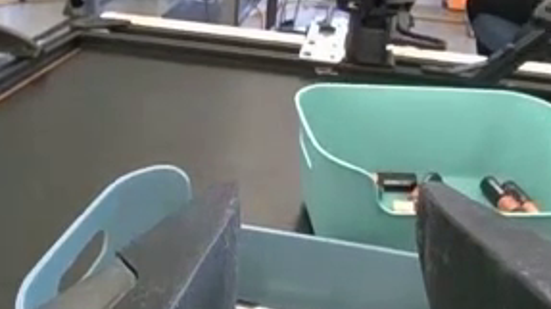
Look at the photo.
what is distance of the spot at x=25, y=265 to the camera
(Unit: inches) Number only.

15.9

Does the spot at x=359, y=213 appear deeper in the image than the spot at x=50, y=93?

no

Find the depth of the spot at x=367, y=227. (Unit: inches) Number only.

14.8

How far into the scene is the spot at x=521, y=89, counting from the camera in inches? Number only.

32.3

